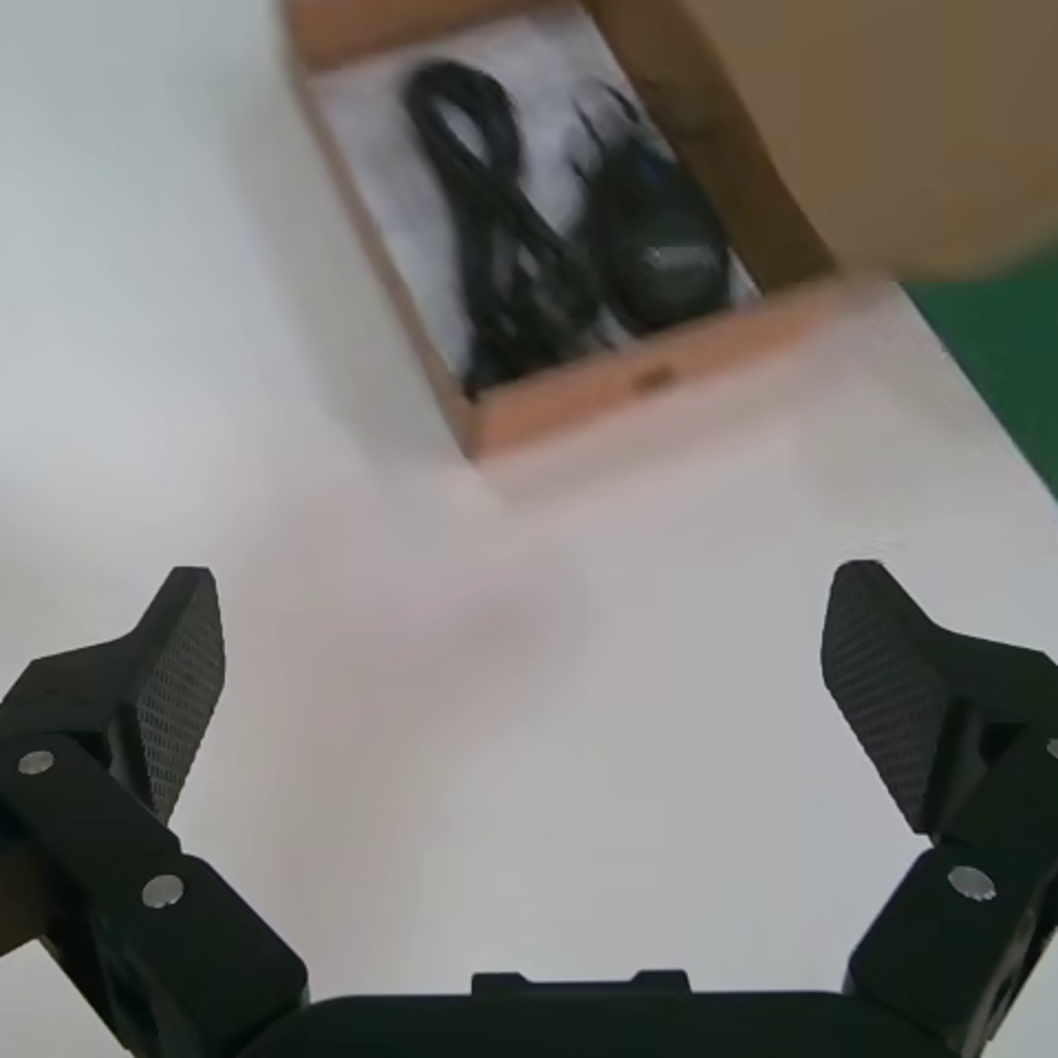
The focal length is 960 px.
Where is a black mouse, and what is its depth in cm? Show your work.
Location: (655, 241)
Edges: (592, 258), (710, 205)
Size in pixels = sqrt((710 - 592)^2 + (258 - 205)^2) = 129 px
Real size: about 6.2 cm
Distance from the camera = focal length * real size / size in pixels = 960 * 6.2 / 129 = 46.1 cm
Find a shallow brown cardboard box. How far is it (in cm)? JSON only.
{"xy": [909, 137], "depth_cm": 42.4}
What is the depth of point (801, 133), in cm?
42.7
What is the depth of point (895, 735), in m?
0.13
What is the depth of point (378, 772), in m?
0.40
